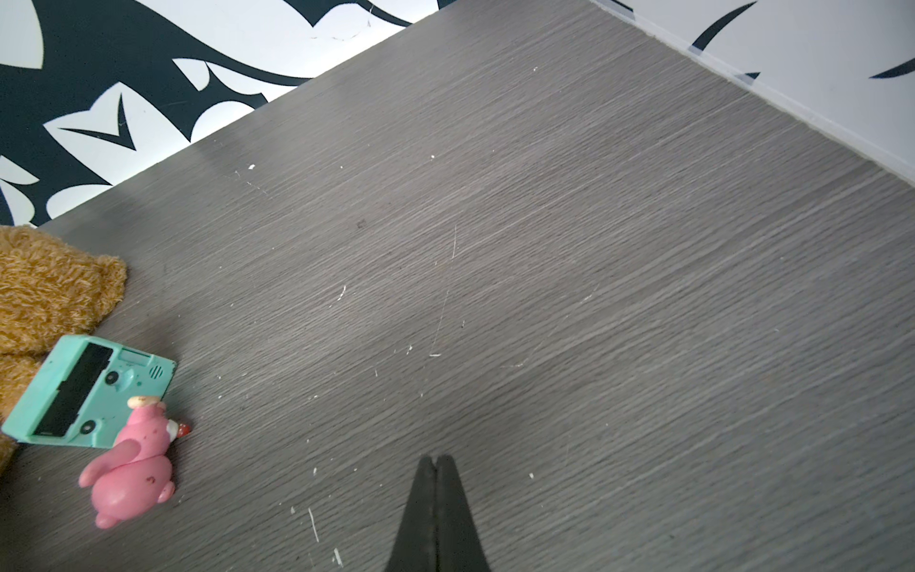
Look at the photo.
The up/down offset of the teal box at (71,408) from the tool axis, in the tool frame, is 6.3 cm down.
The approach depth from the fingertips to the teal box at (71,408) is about 8.6 cm.
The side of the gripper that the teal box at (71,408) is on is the left.
